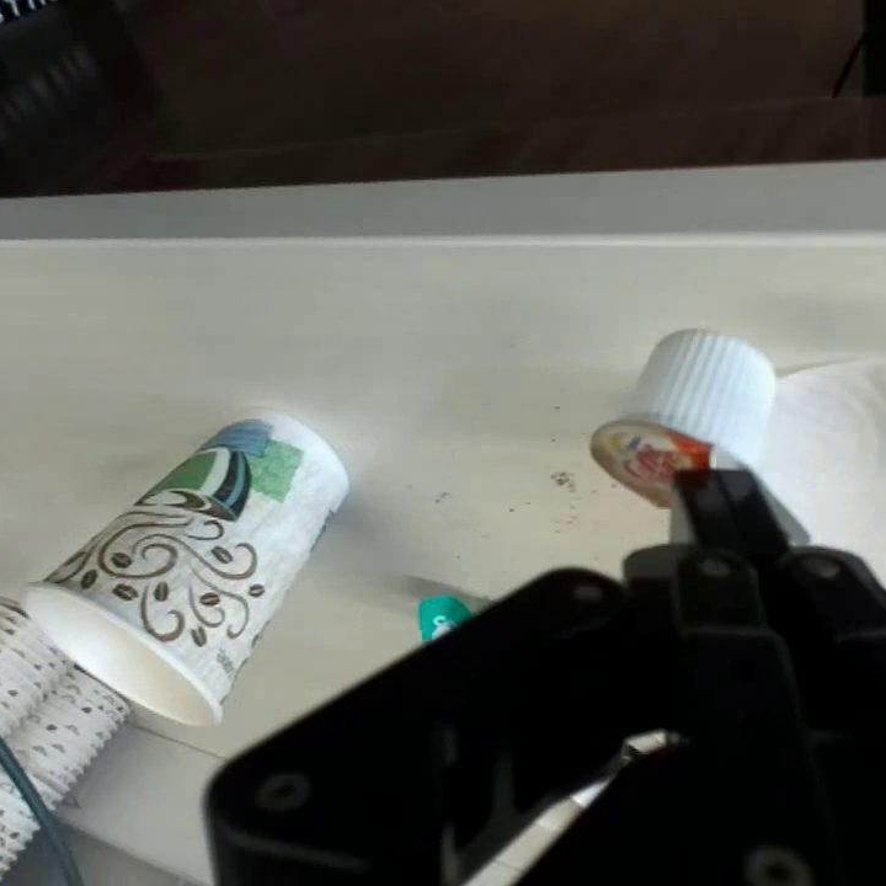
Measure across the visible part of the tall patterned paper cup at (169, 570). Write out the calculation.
True size ~ 12.3 cm
Endpoints: (106, 683), (255, 419)
Apparent size = sqrt((255 - 106)**2 + (683 - 419)**2) = 303 px
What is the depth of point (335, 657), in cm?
57.0
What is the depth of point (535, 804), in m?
0.114
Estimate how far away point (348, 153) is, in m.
0.377
